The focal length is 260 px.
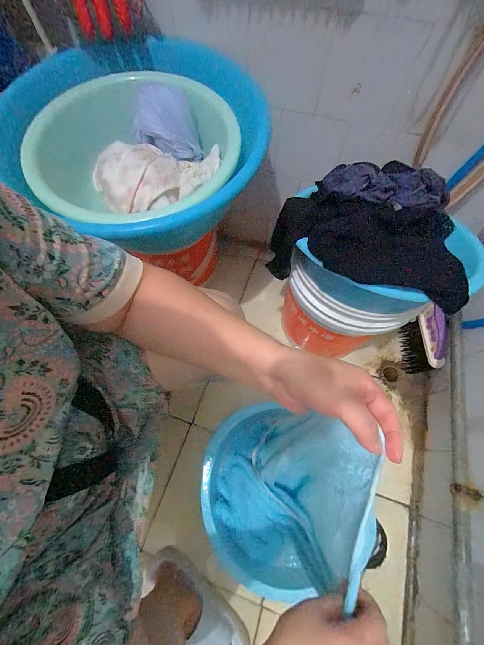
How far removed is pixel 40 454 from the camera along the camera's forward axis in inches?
9.87

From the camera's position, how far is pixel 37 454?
24.9cm

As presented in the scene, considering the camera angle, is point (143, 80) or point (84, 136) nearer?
point (143, 80)

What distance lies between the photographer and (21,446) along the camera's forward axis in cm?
23.7

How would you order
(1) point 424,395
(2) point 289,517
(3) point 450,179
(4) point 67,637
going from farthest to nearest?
(1) point 424,395 > (3) point 450,179 > (2) point 289,517 > (4) point 67,637

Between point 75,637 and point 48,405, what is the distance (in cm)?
23.9

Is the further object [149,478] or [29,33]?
[29,33]

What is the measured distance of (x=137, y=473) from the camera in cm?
41.0

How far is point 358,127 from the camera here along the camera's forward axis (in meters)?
0.58

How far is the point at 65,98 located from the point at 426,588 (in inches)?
52.53

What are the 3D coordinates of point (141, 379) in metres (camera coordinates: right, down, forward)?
(-0.141, 0.080, 0.368)

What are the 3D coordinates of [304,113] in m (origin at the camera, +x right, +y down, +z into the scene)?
(0.129, -0.431, 0.540)

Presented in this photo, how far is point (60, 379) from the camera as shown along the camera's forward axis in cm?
26.5

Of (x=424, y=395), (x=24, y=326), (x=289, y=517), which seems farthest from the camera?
(x=424, y=395)

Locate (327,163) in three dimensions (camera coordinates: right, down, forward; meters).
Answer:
(0.222, -0.413, 0.679)

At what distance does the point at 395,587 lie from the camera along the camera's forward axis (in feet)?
2.26

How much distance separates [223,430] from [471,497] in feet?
1.65

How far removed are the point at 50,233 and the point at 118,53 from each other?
1.977ft

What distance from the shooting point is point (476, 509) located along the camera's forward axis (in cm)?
48.5

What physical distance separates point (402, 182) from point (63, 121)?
2.328 feet

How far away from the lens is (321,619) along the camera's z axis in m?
0.25

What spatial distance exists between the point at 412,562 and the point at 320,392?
2.352 feet

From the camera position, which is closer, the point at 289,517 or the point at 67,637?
the point at 67,637
